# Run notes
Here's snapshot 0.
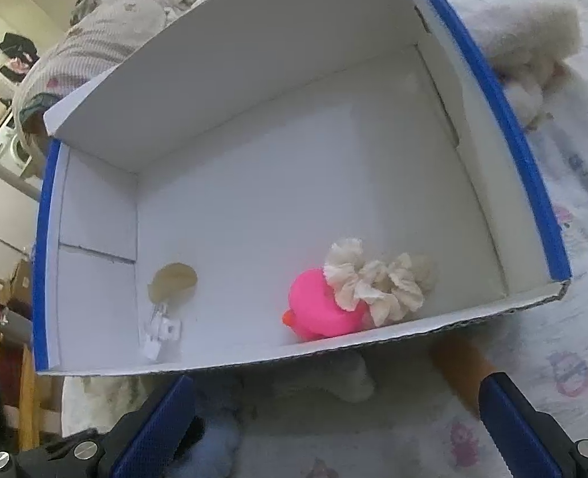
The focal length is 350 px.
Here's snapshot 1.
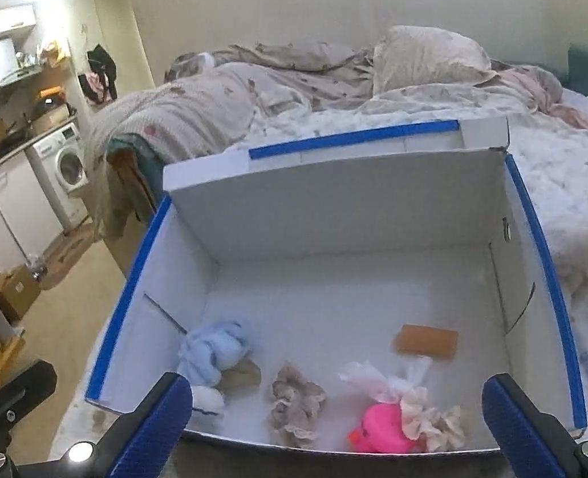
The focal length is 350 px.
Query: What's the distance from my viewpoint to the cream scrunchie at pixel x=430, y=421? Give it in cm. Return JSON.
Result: {"value_cm": 21.4}
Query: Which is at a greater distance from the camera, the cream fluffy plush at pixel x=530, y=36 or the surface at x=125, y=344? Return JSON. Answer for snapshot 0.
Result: {"value": "surface at x=125, y=344"}
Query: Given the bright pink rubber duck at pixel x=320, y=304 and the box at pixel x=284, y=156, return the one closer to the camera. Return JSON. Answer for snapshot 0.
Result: {"value": "bright pink rubber duck"}
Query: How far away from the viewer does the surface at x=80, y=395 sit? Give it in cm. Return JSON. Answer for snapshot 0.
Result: {"value_cm": 33.1}
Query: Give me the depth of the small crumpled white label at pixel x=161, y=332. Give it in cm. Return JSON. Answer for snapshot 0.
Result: {"value_cm": 28.9}
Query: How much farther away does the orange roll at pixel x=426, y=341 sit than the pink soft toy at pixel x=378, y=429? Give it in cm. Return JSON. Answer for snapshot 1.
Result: {"value_cm": 6.1}
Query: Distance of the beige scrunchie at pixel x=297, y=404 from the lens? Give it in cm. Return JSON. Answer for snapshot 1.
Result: {"value_cm": 27.7}
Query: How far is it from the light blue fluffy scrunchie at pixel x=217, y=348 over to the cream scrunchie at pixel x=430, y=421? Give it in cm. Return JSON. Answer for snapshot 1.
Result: {"value_cm": 18.6}
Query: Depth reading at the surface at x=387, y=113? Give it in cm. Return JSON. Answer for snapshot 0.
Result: {"value_cm": 24.8}
